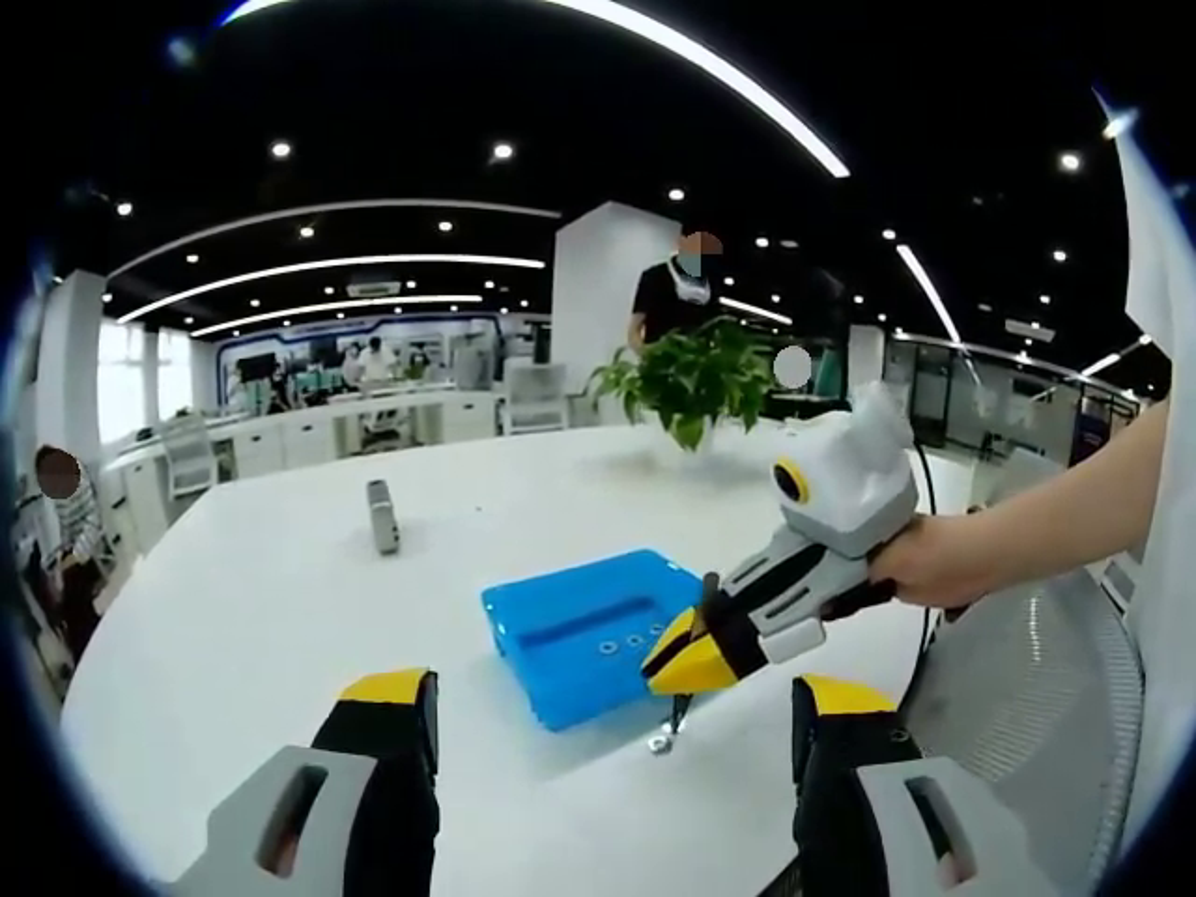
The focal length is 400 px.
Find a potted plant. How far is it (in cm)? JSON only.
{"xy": [707, 374], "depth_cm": 71.1}
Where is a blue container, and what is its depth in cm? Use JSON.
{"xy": [574, 630], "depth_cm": 32.5}
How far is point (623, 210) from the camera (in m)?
2.74
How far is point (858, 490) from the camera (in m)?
0.17
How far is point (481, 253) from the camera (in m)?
4.17
